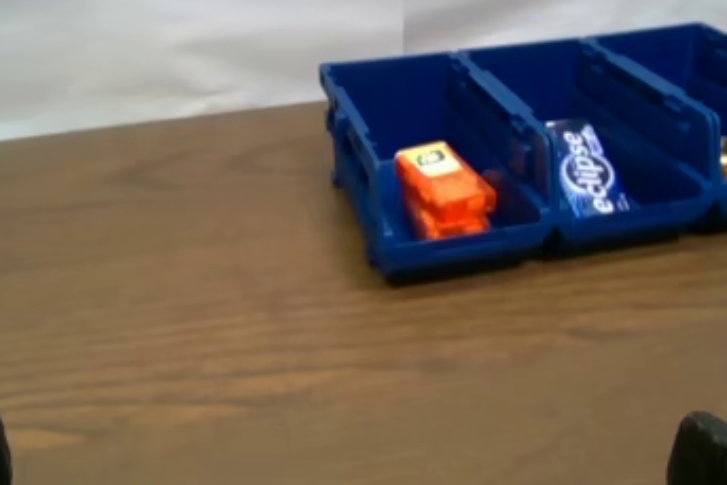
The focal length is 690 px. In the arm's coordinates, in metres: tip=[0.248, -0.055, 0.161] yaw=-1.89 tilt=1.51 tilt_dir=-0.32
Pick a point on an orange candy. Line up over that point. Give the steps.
Orange candy: at (444, 187)
Spot straight below the gripper: below the image
Error right in the image ≈ 0.047 m
Error up in the image ≈ 0.287 m
Image right, in the arm's axes = (cos(yaw), sin(yaw)) = (cos(-1.89), sin(-1.89)) = (-0.314, -0.949)
Image up, in the arm's axes = (-sin(yaw), cos(yaw)) = (0.949, -0.314)
Move = error right × image right + error up × image up = 0.047 × (-0.314, -0.949) + 0.287 × (0.949, -0.314) = (0.258, -0.135) m
Target = tip + move = (0.248, -0.055) + (0.258, -0.135) = (0.506, -0.190) m
Length of the move = √(0.258² + (-0.135)²) = 0.291 m
Lined up to begin with (within 0.02 m)? 0.291 ≥ 0.02, so no
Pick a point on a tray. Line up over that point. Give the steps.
Tray: at (456, 248)
Spot straight below the gripper: below the image
Error right in the image ≈ 0.052 m
Error up in the image ≈ 0.253 m
Image right, in the arm's axes = (cos(yaw), sin(yaw)) = (cos(-1.89), sin(-1.89)) = (-0.314, -0.949)
Image up, in the arm's axes = (-sin(yaw), cos(yaw)) = (0.949, -0.314)
Move = error right × image right + error up × image up = 0.052 × (-0.314, -0.949) + 0.253 × (0.949, -0.314) = (0.224, -0.129) m
Target = tip + move = (0.248, -0.055) + (0.224, -0.129) = (0.472, -0.184) m
Length of the move = √(0.224² + (-0.129)²) = 0.258 m
Lined up to begin with (within 0.02 m)? 0.258 ≥ 0.02, so no
